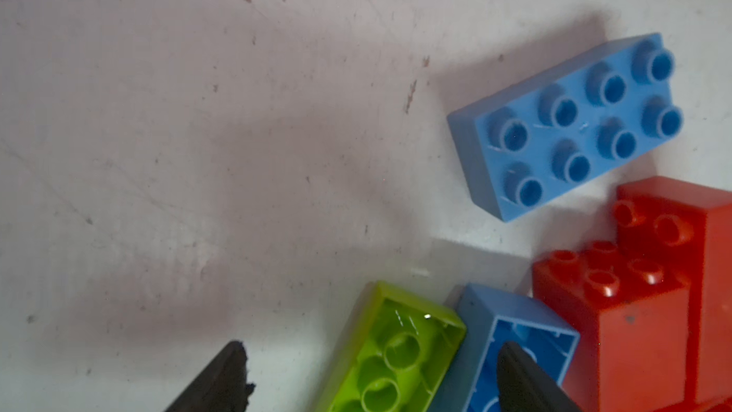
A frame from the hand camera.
<question>How far does the camera sit from the lime lego at pixel (x=376, y=388)?</question>
<answer>About 118 millimetres.</answer>
<question>What's the horizontal offset of the lime lego at pixel (x=376, y=388) from the tool tip in this view?</question>
<answer>Right 3 millimetres.</answer>
<question>vertical distance from gripper axis to the lime lego at pixel (x=376, y=388) (gripper frame)?</question>
<answer>Down 28 millimetres.</answer>
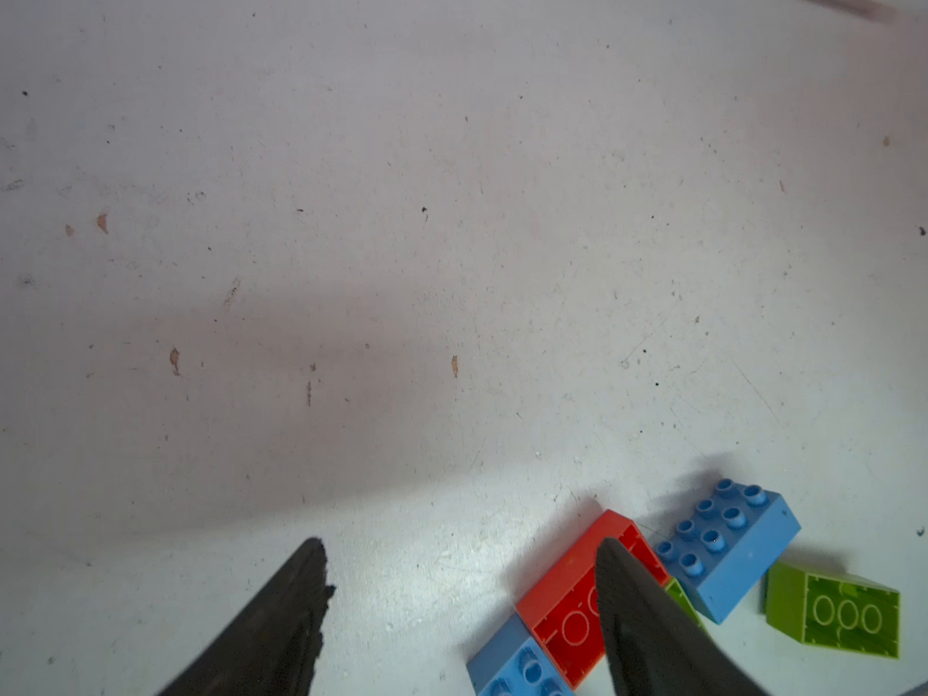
<question>How far does the camera sit from the loose red brick at pixel (x=557, y=608)?</question>
<answer>About 172 millimetres.</answer>
<question>What's the horizontal offset of the loose red brick at pixel (x=557, y=608) from the tool tip in this view?</question>
<answer>Right 44 millimetres.</answer>
<question>vertical distance from gripper axis to the loose red brick at pixel (x=557, y=608) (gripper frame)?</question>
<answer>Down 89 millimetres.</answer>
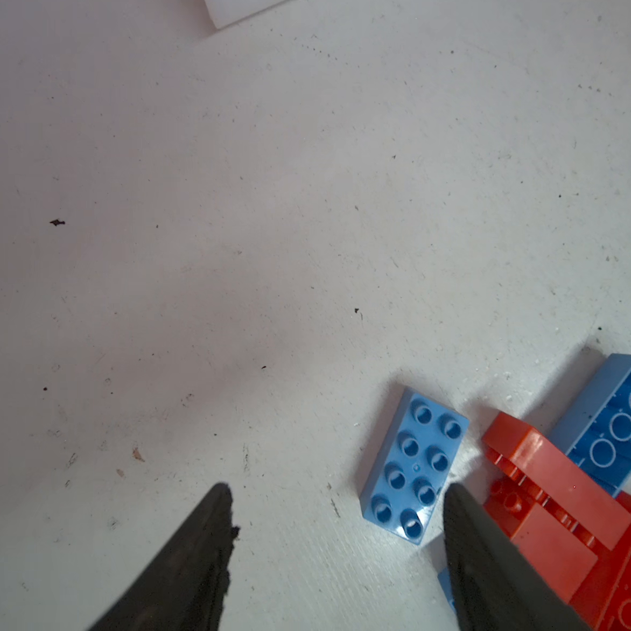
<question>How far does the camera sit from the legos at pixel (x=414, y=465)?</question>
<answer>About 183 millimetres.</answer>
<question>What's the horizontal offset of the legos at pixel (x=414, y=465) from the tool tip in this view?</question>
<answer>Right 40 millimetres.</answer>
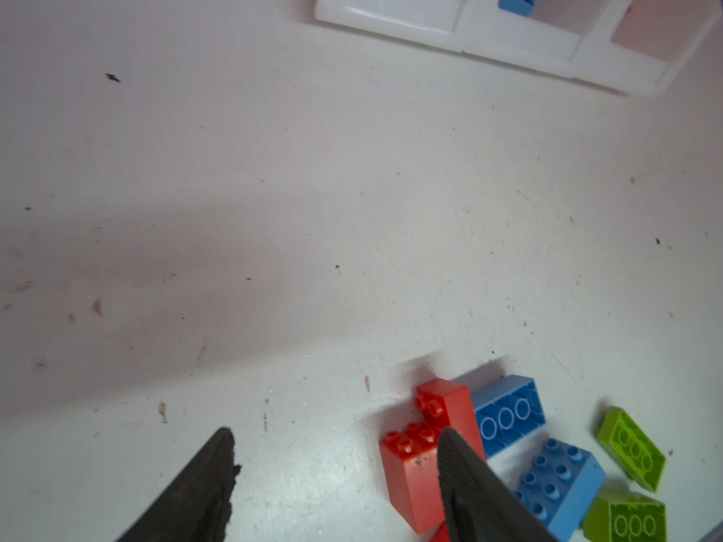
<question>How far does the camera sit from the red brick at pixel (x=413, y=475)?</question>
<answer>About 179 millimetres.</answer>
<question>What's the horizontal offset of the red brick at pixel (x=413, y=475) from the tool tip in this view?</question>
<answer>Right 46 millimetres.</answer>
